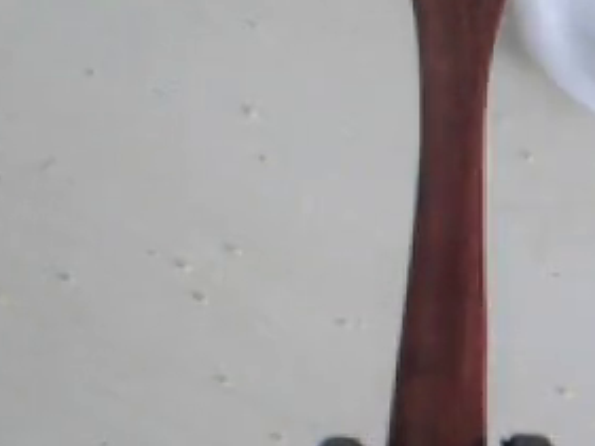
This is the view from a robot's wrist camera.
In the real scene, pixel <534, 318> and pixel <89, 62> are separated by 5 inches, point to point.
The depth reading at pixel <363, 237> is 10 inches.
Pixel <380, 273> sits 10 inches from the camera.
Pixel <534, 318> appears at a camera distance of 11 inches.
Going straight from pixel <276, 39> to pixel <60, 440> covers 4 inches.
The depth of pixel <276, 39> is 10 inches.
